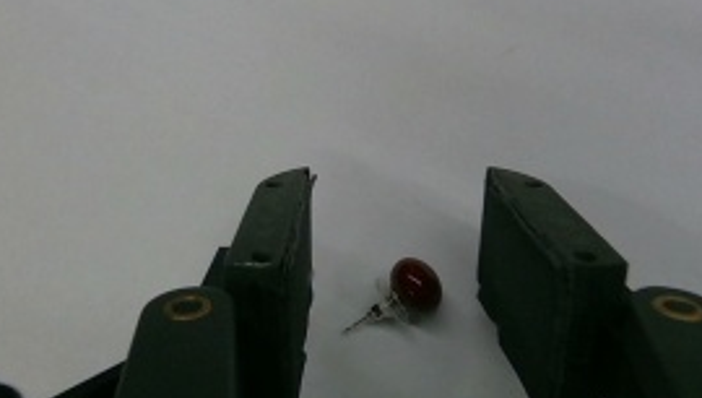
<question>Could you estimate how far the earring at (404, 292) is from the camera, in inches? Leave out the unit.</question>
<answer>4.4</answer>
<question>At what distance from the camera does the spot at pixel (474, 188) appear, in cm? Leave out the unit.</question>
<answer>12.6</answer>
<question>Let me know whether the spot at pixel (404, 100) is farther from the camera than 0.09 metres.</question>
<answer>yes</answer>
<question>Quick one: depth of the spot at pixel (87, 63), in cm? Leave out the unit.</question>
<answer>15.1</answer>
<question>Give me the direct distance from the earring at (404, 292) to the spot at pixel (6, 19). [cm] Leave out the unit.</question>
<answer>14.0</answer>
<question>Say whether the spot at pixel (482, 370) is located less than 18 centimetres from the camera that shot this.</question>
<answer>yes</answer>
